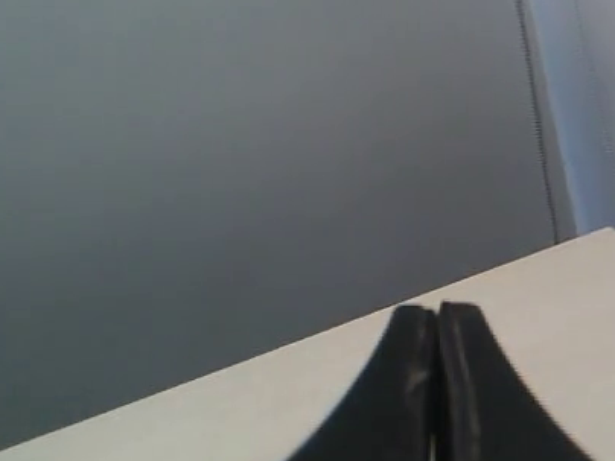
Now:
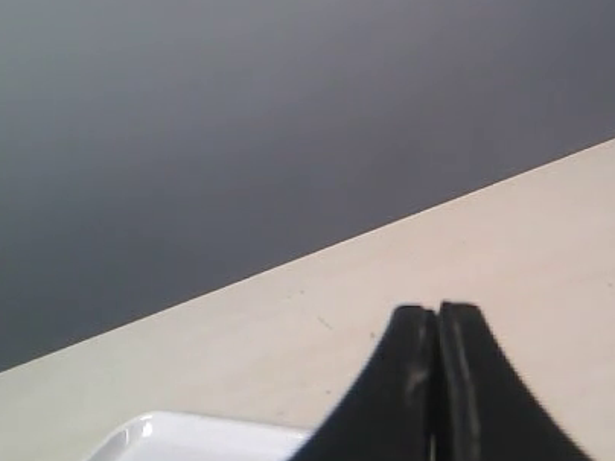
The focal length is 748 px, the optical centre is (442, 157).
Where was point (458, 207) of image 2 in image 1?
[289, 357]
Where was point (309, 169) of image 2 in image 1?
[129, 310]
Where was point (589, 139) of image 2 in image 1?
[421, 281]
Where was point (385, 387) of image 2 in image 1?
on the gripper
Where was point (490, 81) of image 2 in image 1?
[327, 223]
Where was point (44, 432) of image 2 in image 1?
out of view
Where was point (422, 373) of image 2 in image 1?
on the gripper
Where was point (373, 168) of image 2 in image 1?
[200, 309]
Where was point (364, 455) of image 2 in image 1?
on the gripper
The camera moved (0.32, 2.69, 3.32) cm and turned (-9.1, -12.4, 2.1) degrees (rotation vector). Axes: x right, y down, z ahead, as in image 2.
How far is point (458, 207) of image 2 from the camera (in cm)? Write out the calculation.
Same point in image 1: (289, 357)
Lens distortion: small
Corrected for the turn = (289, 357) rotated by (9.1, 12.4, -2.1) degrees = (460, 233)
Parallax in y = 233 - 207 = 26 px
Pixels from centre = 233 - 157 = 76 px
Depth = (focal length * move down - pixels from centre * move ahead) / parallax = (748 * 2.69 - 76 * 3.32) / 26 = (2012.12 - 252.32) / 26 = 1759.8 / 26 = 67.7 cm
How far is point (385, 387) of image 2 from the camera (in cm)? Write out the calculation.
Same point in image 1: it moves with the camera, so can't triangulate
Estimated depth: about 8.9 cm
